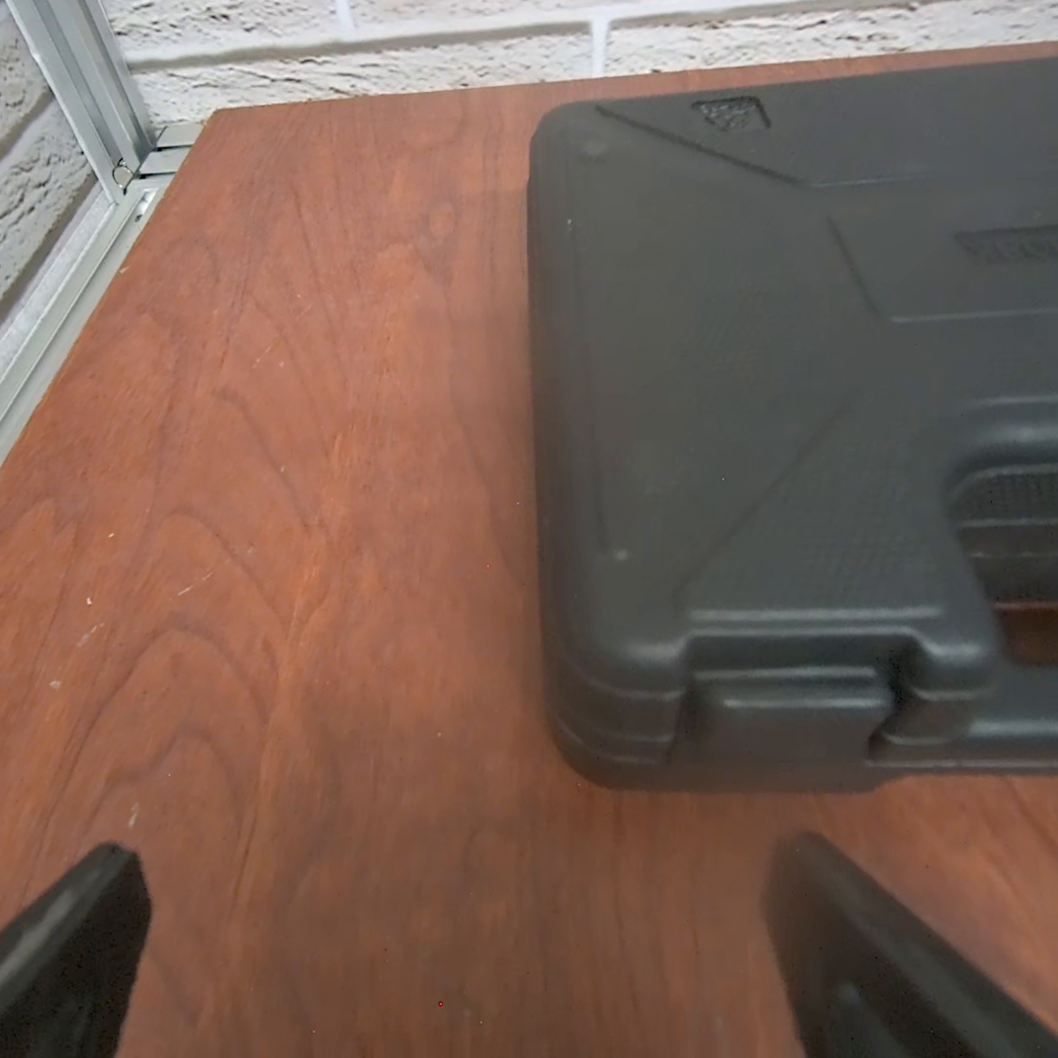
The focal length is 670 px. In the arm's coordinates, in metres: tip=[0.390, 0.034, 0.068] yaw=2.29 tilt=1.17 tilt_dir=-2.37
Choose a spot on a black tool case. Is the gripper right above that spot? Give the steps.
Black tool case: at (969, 338)
Going straight down, the gripper lands at: (502, 926)
Error right in the image: about 0.105 m
Error up in the image: about 0.087 m
Image right, in the arm's axes = (cos(yaw), sin(yaw)) = (cos(2.29), sin(2.29)) = (-0.659, 0.752)
Image up, in the arm's axes = (-sin(yaw), cos(yaw)) = (-0.752, -0.659)
Move = error right * image right + error up * image up = 0.105 * (-0.659, 0.752) + 0.087 * (-0.752, -0.659) = (-0.135, 0.022) m
Goal = tip + move = (0.390, 0.034) + (-0.135, 0.022) = (0.255, 0.056) m
Distance to move = sqrt((-0.135)^2 + 0.022^2) = 0.137 m
Lined up (within 0.02 m)? 0.137 >= 0.02, so no
